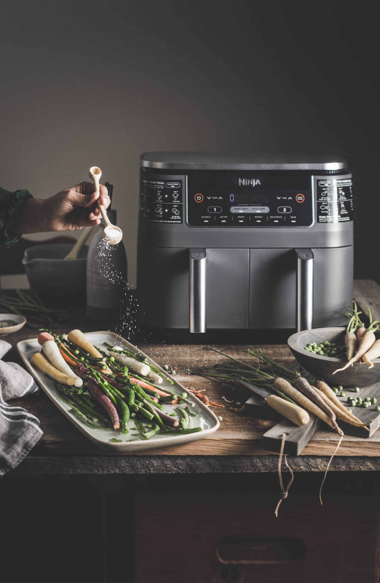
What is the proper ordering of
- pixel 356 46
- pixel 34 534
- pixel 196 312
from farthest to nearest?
pixel 356 46, pixel 34 534, pixel 196 312

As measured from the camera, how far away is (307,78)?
121 inches

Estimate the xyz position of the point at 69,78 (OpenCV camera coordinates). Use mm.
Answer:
(-657, -1161, 3224)

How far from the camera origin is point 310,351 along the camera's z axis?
1.17m

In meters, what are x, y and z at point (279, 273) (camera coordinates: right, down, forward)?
(0.22, -0.04, 1.44)

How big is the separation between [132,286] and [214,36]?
4.80 feet

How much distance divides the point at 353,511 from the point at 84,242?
1186 millimetres

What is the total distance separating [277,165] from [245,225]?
163 mm

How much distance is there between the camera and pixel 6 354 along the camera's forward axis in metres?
1.42

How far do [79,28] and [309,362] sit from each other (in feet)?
8.76

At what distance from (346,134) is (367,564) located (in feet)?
8.07

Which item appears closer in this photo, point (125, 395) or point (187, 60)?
point (125, 395)

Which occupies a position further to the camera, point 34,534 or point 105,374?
point 34,534

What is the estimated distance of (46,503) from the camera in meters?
2.14

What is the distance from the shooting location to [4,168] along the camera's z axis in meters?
3.34

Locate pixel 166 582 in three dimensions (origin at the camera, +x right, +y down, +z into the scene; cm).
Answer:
(-4, 55, 111)

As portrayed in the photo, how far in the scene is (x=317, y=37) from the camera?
3.02 m

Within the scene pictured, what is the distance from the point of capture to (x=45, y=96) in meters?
3.25

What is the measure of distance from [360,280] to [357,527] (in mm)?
1235

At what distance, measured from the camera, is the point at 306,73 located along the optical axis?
3073 millimetres

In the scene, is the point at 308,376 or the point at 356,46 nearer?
the point at 308,376

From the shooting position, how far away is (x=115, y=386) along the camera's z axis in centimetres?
116

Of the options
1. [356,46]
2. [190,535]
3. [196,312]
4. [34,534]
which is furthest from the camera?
[356,46]
